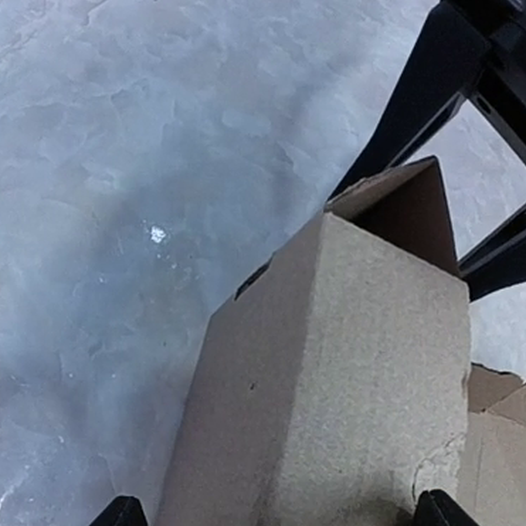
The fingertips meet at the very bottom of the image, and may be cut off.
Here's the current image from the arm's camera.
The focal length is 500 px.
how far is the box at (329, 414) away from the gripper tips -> ~2.4 centimeters
